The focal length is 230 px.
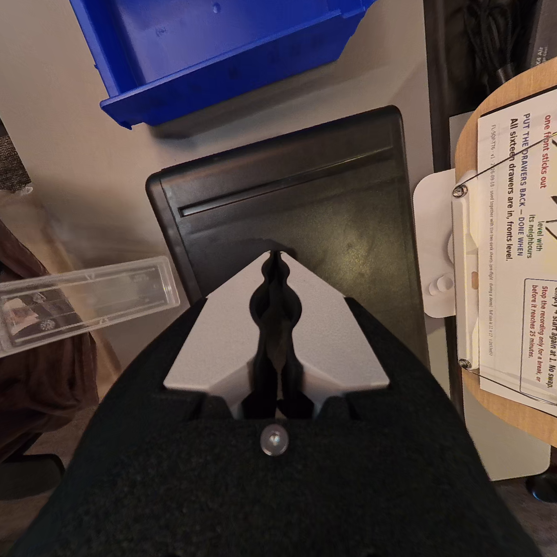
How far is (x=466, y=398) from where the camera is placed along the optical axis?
17.01 inches

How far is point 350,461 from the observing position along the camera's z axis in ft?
0.152

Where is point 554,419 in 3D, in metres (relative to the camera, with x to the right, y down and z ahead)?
(0.268, 0.137, 0.227)

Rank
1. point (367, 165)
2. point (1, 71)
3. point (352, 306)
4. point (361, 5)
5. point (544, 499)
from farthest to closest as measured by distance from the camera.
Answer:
1. point (544, 499)
2. point (1, 71)
3. point (361, 5)
4. point (367, 165)
5. point (352, 306)

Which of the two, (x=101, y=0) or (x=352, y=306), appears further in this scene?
(x=101, y=0)

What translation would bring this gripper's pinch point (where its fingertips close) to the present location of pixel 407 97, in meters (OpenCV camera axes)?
(0.172, -0.226, 0.158)

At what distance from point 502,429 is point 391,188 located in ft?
1.916

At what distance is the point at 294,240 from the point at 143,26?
373 mm

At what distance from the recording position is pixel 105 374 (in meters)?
0.509

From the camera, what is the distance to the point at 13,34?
0.301 meters

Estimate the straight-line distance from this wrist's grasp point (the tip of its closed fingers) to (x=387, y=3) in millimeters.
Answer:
371

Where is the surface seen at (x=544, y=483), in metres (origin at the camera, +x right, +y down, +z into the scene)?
(1.435, 1.108, 1.261)

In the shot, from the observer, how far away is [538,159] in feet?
0.591

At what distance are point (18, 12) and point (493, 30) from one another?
586 mm

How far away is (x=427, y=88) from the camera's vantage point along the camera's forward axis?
0.307 metres

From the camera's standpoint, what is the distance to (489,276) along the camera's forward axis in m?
0.229

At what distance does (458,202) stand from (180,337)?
261 mm

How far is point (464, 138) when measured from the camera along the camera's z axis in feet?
0.708

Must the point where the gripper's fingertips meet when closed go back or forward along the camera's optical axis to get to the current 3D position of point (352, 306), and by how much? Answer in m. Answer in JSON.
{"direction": "back", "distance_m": 0.061}

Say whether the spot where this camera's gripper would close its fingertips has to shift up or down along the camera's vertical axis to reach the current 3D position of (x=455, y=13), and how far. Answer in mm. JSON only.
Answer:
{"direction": "up", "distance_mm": 309}

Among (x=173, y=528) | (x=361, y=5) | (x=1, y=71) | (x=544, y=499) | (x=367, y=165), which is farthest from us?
(x=544, y=499)

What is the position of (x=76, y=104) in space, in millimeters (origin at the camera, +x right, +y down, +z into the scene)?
(-277, -239, 320)

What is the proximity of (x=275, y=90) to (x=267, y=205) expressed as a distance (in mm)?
264

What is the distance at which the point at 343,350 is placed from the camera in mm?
74

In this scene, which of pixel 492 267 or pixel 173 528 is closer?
pixel 173 528

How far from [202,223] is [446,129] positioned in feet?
1.202

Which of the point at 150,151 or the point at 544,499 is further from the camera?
the point at 544,499
